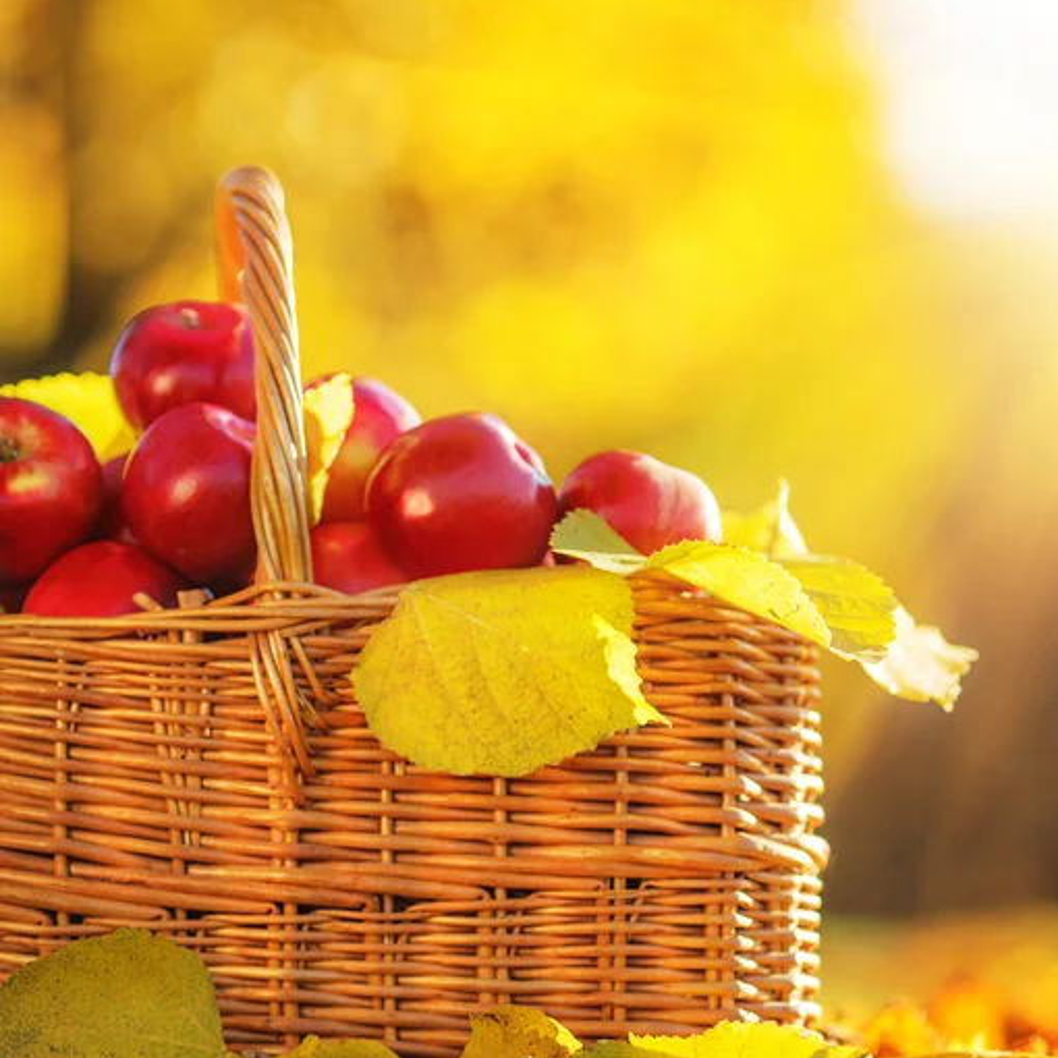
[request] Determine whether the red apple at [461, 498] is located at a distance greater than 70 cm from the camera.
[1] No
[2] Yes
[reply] [2]
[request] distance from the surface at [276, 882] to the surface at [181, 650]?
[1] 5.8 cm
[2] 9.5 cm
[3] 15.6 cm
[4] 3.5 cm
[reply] [2]
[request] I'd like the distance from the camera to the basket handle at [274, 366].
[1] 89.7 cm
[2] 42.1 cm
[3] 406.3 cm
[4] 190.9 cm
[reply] [1]
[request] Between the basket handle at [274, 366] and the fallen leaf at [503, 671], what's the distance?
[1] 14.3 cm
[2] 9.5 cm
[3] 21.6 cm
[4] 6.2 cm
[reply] [1]
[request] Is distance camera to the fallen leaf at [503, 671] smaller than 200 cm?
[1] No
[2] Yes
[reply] [2]
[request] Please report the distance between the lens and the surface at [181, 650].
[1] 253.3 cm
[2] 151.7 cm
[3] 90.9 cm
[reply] [3]
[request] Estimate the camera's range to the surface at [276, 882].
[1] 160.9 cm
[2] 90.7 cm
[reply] [2]
